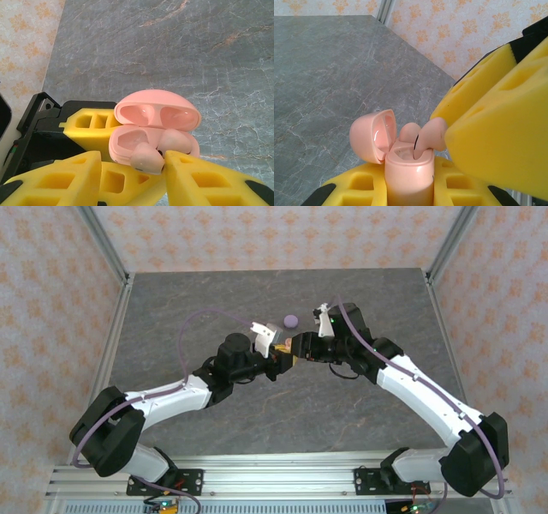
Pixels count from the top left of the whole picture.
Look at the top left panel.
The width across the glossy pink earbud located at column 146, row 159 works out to 1.6 centimetres.
